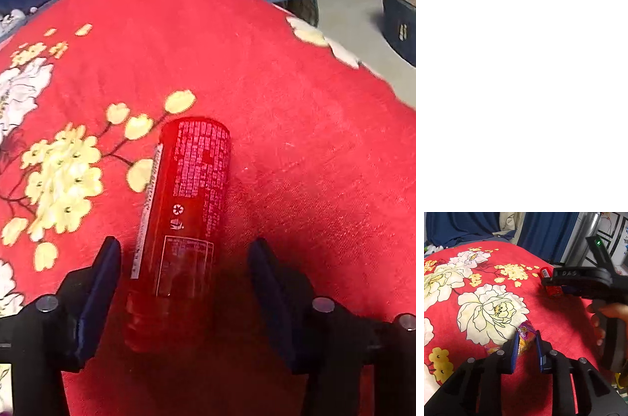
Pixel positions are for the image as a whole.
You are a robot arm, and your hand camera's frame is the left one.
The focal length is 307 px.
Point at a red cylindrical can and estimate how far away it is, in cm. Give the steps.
Location: (188, 201)
Opposite edges: (139, 229), (218, 243)
Size in the image = √((218 - 139)² + (243 - 229)²) = 80 px
True size ≈ 3.1 cm
Depth = focal length · true size / size in the image = 307 · 3.1 / 80 = 11.9 cm
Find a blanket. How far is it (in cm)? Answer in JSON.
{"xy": [313, 152], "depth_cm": 12.7}
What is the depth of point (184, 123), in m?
0.128
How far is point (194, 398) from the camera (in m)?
0.091
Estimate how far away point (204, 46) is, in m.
0.195
